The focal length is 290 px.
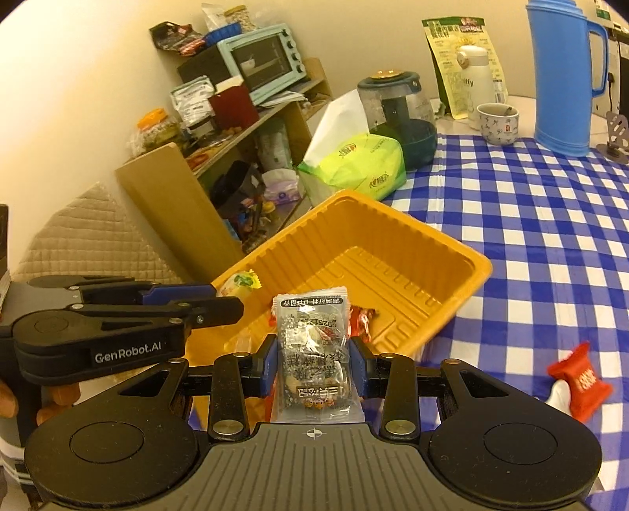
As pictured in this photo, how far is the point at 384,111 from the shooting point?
15.47 inches

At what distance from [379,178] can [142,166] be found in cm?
70.4

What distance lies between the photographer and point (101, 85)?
665mm

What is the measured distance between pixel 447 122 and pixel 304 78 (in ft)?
2.91

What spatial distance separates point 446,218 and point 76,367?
1.319 feet

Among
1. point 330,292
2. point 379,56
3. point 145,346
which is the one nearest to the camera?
point 145,346

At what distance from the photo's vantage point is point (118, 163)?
2.643ft

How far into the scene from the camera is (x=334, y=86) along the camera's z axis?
1.18 meters

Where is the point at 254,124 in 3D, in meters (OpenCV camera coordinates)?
(-0.187, -0.471, 0.841)

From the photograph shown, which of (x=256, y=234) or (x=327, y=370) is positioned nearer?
(x=327, y=370)

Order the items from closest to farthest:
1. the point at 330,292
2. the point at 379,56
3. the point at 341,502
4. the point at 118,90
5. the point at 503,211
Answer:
the point at 341,502 < the point at 330,292 < the point at 503,211 < the point at 118,90 < the point at 379,56

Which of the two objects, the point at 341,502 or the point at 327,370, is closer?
the point at 341,502

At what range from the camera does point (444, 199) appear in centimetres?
38.5

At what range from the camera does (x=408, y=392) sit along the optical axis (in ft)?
0.23

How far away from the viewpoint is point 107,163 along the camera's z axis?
0.77 metres

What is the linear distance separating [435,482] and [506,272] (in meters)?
0.31

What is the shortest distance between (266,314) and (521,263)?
0.31 metres

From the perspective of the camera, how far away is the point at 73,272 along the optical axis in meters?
0.64

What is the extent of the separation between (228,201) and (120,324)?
995 millimetres

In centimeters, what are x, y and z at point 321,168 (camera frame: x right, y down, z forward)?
(1.2, -14.4, 39.1)

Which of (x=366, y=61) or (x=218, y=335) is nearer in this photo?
(x=218, y=335)

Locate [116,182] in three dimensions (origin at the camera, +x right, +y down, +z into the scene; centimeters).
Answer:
(-67.8, -31.1, 81.7)

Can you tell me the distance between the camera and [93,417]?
1.93 inches
